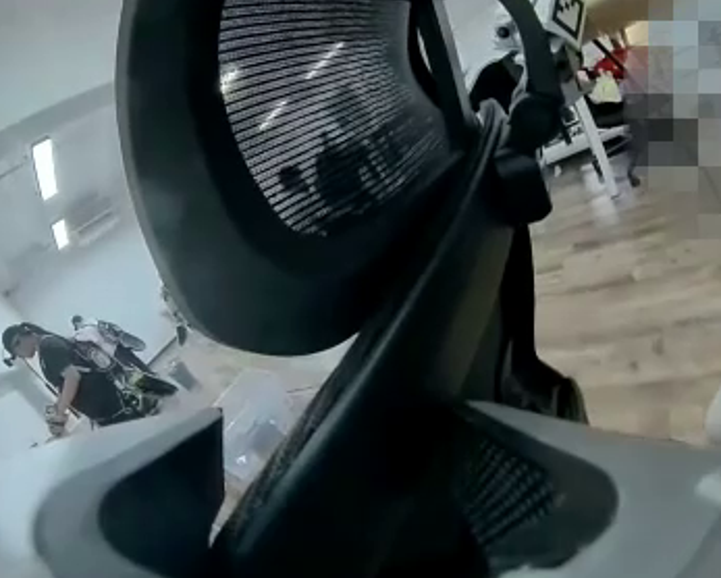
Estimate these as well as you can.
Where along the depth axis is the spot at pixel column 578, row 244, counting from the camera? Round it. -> roughly 146 centimetres
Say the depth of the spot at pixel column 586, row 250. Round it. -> roughly 139 centimetres
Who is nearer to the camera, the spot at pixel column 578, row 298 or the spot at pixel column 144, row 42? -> the spot at pixel column 144, row 42
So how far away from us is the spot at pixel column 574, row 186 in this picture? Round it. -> roughly 186 centimetres
